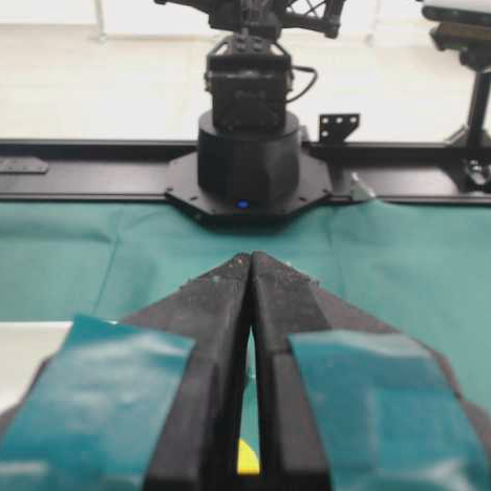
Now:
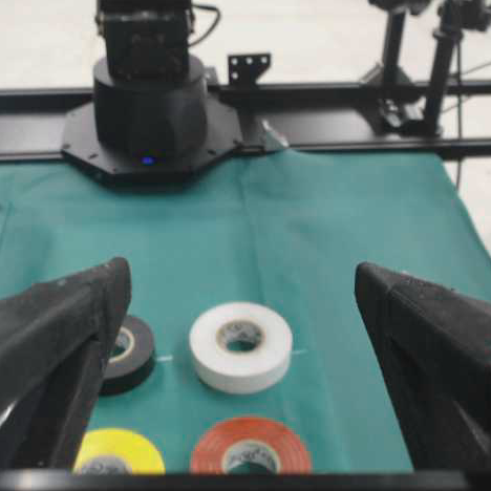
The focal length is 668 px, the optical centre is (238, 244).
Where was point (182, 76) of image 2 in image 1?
[279, 128]
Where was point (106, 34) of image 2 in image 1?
[213, 89]
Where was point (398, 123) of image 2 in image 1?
[482, 181]
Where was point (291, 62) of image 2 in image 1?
[373, 132]
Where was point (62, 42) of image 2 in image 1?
[156, 108]
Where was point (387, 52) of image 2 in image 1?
[473, 114]
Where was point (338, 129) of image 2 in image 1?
[423, 184]
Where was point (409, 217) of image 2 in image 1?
out of view
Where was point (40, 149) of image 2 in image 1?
[145, 191]
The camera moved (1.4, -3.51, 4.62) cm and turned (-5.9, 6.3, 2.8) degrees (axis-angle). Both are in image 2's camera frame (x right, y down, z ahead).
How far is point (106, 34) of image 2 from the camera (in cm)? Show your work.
Match in image 1: (213, 89)
Lens distortion: small
Corrected for the turn = (213, 89) rotated by (5.9, -6.3, -2.8) degrees = (127, 16)
Shift in x = 127 - 106 = 21 px
Pixels from centre = 127 - 238 = -111 px
Depth = (focal length * move right - pixels from centre * move ahead) / shift = (668 * 1.4 - (-111) * 4.62) / 21 = (935.2 - (-512.82)) / 21 = 1448.02 / 21 = 69.0 cm
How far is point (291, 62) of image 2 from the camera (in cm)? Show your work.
Match in image 1: (373, 132)
Lens distortion: small
Corrected for the turn = (373, 132) rotated by (5.9, -6.3, -2.8) degrees = (293, 57)
Shift in y = 57 - 62 = -5 px, too small to triangulate
Depth by eye ≈ 283.6 cm
